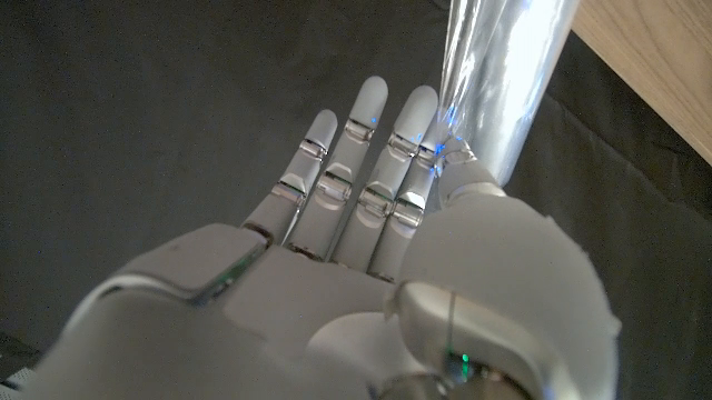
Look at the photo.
Operator: Please tell me the depth of point column 190, row 39 as seen from the camera.
(a) 58.6cm (b) 34.7cm
Robot: b
Operator: Is it the case that point column 631, row 326 is closer to the camera than point column 408, row 73?
(a) Yes (b) No
Robot: b
Operator: How far does the camera sit from point column 640, row 293?
(a) 95.0cm (b) 192.5cm (c) 46.9cm (d) 23.2cm
Robot: c
Operator: the depth at point column 573, row 161?
(a) 42.9cm (b) 100.3cm (c) 65.6cm
Robot: a
